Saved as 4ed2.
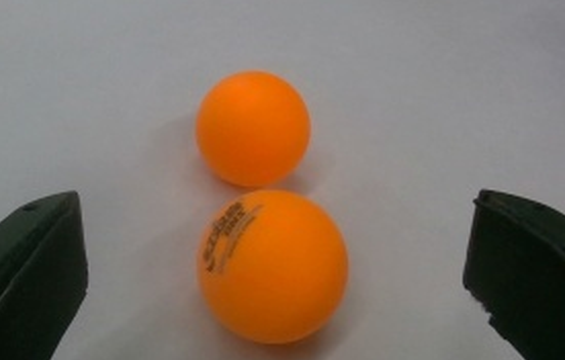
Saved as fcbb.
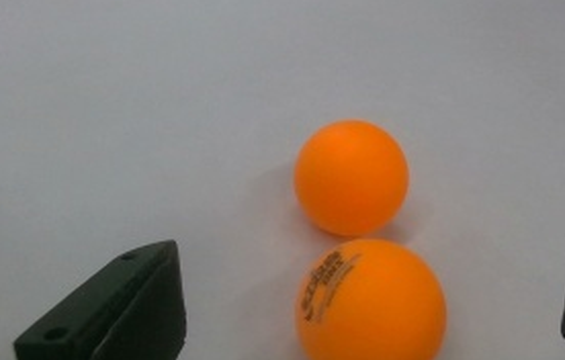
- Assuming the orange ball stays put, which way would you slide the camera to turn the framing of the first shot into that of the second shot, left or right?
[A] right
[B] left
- B
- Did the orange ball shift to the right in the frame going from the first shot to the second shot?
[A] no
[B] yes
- B
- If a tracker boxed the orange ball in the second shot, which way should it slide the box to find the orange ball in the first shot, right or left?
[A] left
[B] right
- A
